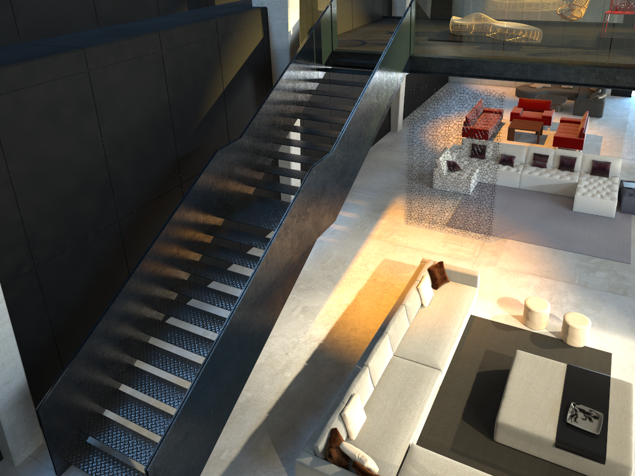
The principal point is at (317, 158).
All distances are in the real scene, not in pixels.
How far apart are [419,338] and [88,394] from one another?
4.68 m

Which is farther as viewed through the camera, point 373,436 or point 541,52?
point 541,52

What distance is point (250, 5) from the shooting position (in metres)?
11.1

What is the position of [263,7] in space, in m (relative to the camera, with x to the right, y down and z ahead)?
(-1.06, -3.00, 10.77)

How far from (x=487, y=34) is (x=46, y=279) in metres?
15.1

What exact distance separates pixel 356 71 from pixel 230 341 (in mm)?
6327

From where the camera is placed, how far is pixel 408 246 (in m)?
11.4

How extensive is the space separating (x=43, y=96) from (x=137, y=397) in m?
4.48

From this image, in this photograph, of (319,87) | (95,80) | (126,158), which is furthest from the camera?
(319,87)

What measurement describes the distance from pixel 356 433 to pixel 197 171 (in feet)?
16.6

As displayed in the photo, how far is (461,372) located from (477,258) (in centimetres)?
322

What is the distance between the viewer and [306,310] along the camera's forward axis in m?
9.61

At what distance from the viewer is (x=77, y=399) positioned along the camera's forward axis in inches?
270

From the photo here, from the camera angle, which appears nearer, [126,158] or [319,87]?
[126,158]

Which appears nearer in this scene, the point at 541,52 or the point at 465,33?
the point at 541,52

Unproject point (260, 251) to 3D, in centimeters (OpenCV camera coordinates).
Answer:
(-120, 196, 1150)

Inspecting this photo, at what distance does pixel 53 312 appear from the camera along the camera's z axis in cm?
739

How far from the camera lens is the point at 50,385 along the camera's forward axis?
24.7 feet

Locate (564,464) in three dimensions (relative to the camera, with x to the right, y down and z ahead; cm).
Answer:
(298, 370, 657)

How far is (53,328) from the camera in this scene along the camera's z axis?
7438mm

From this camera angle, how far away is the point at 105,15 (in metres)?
9.00

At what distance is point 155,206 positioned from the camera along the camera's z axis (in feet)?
29.0

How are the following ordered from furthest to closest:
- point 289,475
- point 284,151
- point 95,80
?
point 284,151 → point 95,80 → point 289,475
